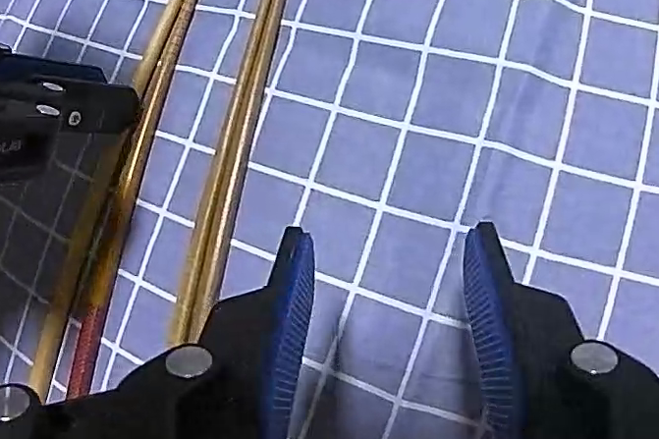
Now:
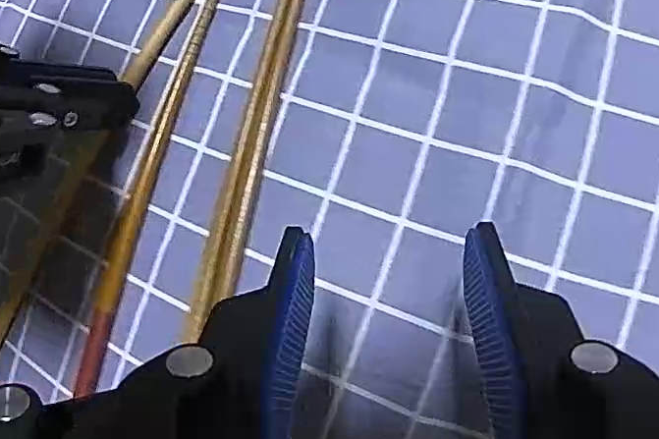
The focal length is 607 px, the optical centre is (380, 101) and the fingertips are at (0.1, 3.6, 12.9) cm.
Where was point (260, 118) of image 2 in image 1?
[244, 112]
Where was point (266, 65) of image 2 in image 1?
[249, 61]
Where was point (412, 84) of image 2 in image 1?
[391, 73]
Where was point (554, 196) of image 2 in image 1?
[532, 177]
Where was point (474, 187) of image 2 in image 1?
[452, 170]
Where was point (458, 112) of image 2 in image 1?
[435, 98]
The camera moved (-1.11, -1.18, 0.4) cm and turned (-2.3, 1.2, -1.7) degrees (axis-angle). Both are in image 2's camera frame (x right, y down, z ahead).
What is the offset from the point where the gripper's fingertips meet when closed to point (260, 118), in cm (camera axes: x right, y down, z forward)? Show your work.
Same point in image 1: (244, 112)
Lens distortion: small
With the camera's turn undone = (244, 112) rotated by (2.3, -1.2, 1.7) degrees = (231, 83)
Disparity in y = 83 − 118 = -35 px
Pixels from centre = 83 − 101 = -18 px
Depth = (focal length × move down − pixels from centre × move ahead) ÷ disparity = (607 × (-1.18) − (-18) × 0.4) ÷ (-35) = (-716.26 − (-7.2)) ÷ (-35) = -709.06 ÷ (-35) = 20.3 cm
Right of the camera = (x − centre x) × depth ÷ focal length = (260 − 380) × 20.3 ÷ 607 = -4.0 cm
Down from the camera = (y − centre y) × depth ÷ focal length = (118 − 101) × 20.3 ÷ 607 = 0.6 cm
From the fingertips = (right, down, depth) − fingertips = (-4.0, 0.6, 20.3) − (0.1, 3.6, 12.9) = (-4.1, -3.0, 7.4) cm
Would the fingertips close on that exact spot? no
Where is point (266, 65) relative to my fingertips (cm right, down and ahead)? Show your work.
Same point in image 1: (249, 61)
Lens distortion: small
With the camera's turn undone = (249, 61) rotated by (2.3, -1.2, 1.7) degrees = (237, 32)
Disparity in y = 32 − 65 = -33 px
Pixels from centre = 32 − 101 = -69 px
Depth = (focal length × move down − pixels from centre × move ahead) ÷ disparity = (607 × (-1.18) − (-69) × 0.4) ÷ (-33) = (-716.26 − (-27.6)) ÷ (-33) = -688.66 ÷ (-33) = 20.9 cm
Right of the camera = (x − centre x) × depth ÷ focal length = (266 − 380) × 20.9 ÷ 607 = -3.9 cm
Down from the camera = (y − centre y) × depth ÷ focal length = (65 − 101) × 20.9 ÷ 607 = -1.2 cm
From the fingertips = (right, down, depth) − fingertips = (-3.9, -1.2, 20.9) − (0.1, 3.6, 12.9) = (-4.0, -4.8, 8.0) cm
Would the fingertips close on that exact spot? no
